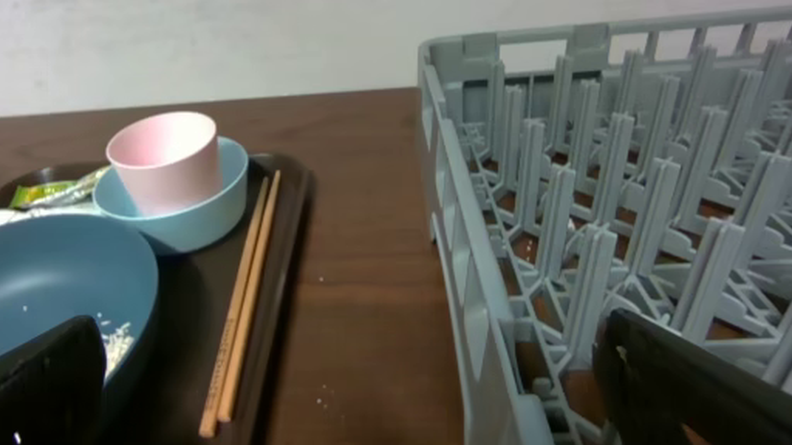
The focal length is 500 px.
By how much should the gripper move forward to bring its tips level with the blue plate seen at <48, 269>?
Around 21.8cm forward.
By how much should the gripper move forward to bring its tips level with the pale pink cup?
Around 28.3cm forward.
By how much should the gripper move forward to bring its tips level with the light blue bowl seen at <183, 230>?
Around 23.9cm forward.
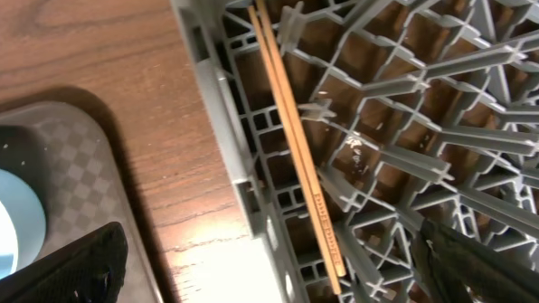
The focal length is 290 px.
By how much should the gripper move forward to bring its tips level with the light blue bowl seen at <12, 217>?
Around 9.8cm forward.
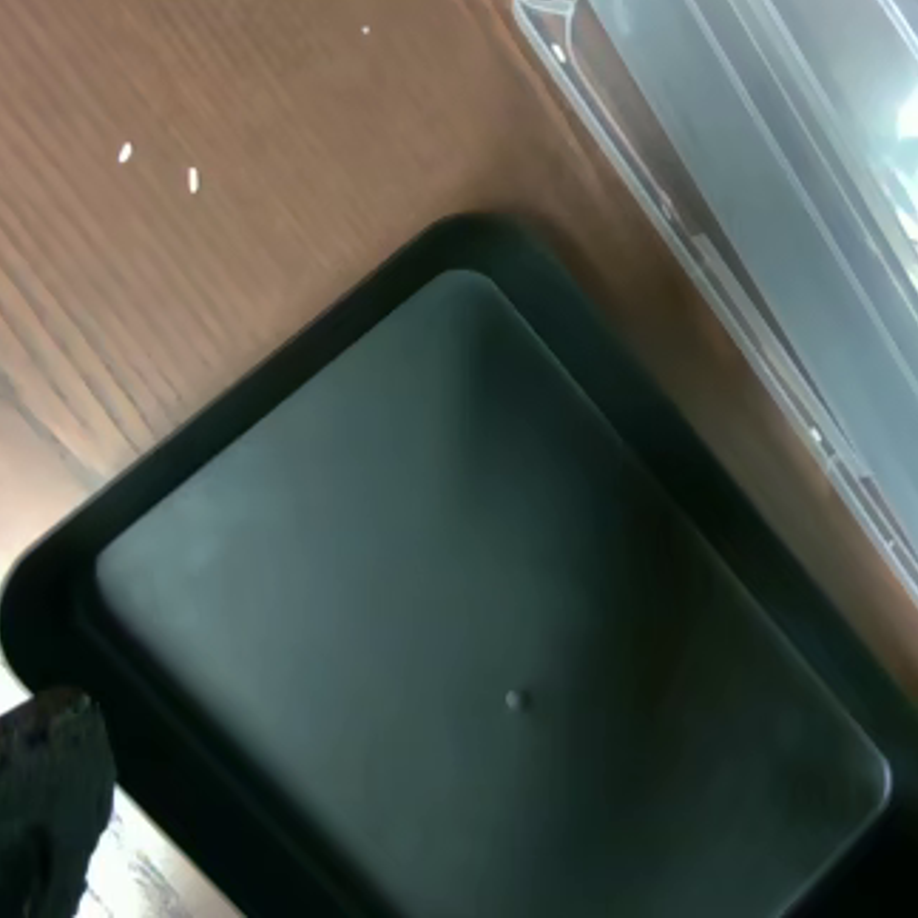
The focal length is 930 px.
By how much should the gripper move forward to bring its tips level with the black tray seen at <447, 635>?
Around 16.7cm forward.
